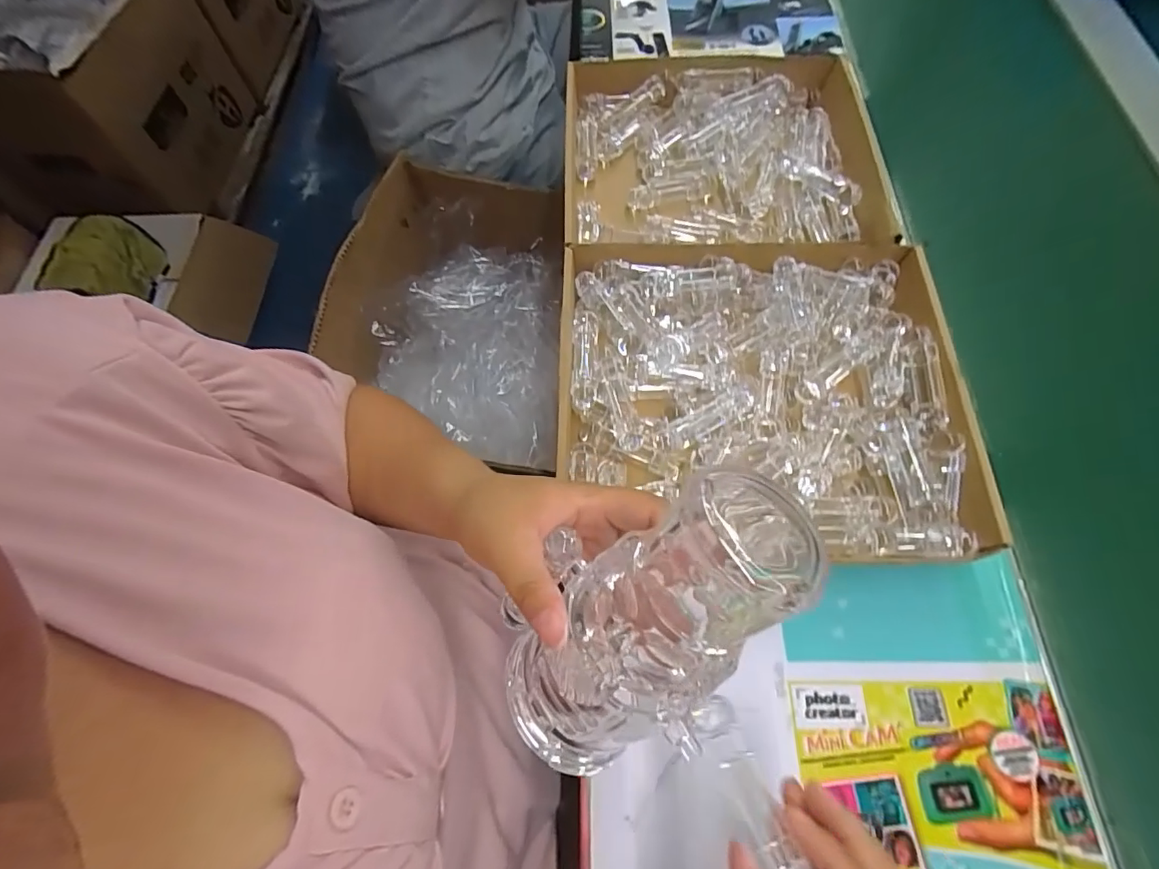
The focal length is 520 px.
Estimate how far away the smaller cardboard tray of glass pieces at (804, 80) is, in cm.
55.1
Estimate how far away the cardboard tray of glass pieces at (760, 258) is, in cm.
42.7
